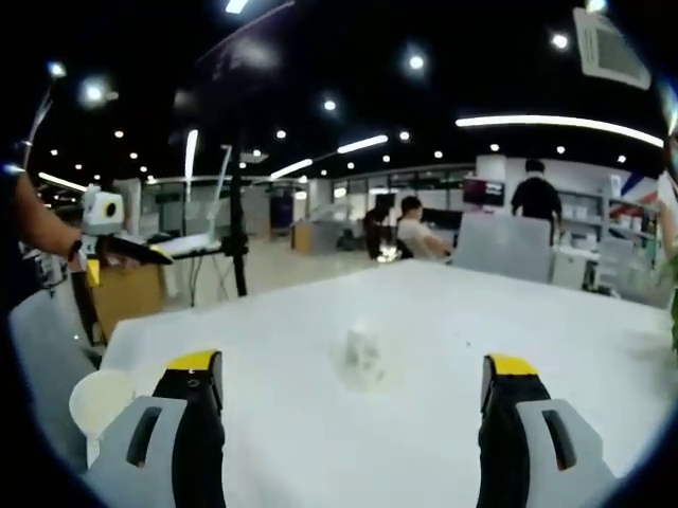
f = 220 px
- Does the spot at x=275, y=130 fall at a range of less than 2 m from the camera? Reply YES or NO.
= NO
- i need the depth for the spot at x=493, y=205
Report lengths in m. Just the number.
= 2.4
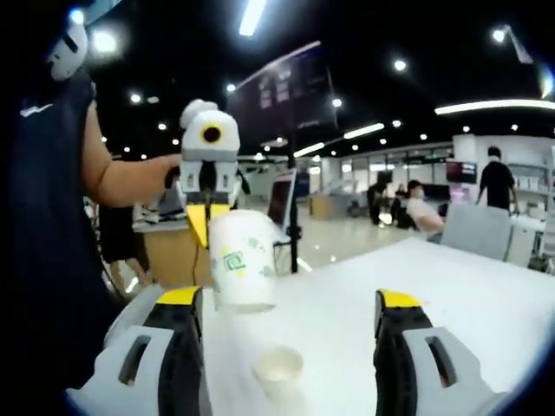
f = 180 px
- Does the dark hanging screen at x=285, y=95 fall at a range of less than 1.4 m from the camera? Reply YES or NO.
= YES
- i need the depth for the spot at x=392, y=234
Report lengths in m. Just the number.
= 3.8
